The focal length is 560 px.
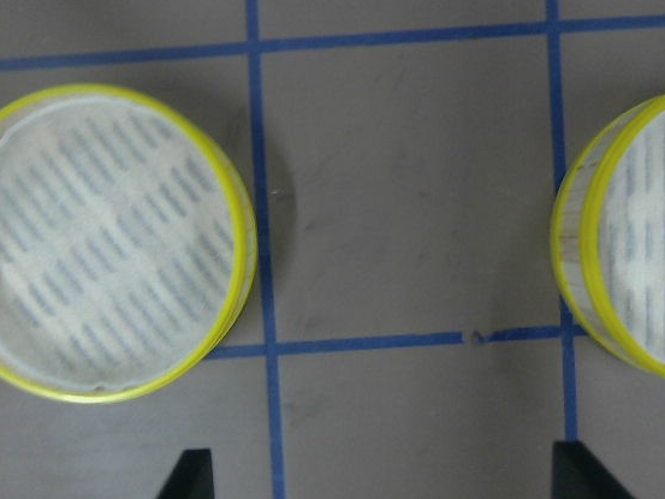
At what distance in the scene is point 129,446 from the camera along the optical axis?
0.454 m

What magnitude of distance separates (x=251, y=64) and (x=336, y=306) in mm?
203

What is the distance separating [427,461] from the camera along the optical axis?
1.476ft

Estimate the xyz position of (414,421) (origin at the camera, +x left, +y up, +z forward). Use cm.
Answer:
(-6.6, -13.9, 44.9)

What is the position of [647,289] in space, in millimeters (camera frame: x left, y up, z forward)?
(-240, -30, 419)

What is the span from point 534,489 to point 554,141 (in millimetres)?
282

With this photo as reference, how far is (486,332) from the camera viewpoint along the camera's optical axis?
1.462 ft

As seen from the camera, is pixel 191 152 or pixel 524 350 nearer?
pixel 191 152

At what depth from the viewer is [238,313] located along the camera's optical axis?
16.86 inches

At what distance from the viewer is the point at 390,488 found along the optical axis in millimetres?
451

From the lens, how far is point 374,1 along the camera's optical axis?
43.5 cm

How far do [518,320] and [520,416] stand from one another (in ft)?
0.257

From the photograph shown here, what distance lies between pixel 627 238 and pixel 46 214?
0.438 m

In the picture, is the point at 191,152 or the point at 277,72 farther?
the point at 277,72

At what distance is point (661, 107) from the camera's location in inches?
14.84

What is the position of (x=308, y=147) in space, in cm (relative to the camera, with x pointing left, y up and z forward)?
(1.9, 8.1, 44.1)

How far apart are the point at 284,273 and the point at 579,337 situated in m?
0.243

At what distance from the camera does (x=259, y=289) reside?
447 mm

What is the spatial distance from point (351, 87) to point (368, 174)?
7.0 centimetres

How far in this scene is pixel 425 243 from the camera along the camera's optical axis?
0.443 m
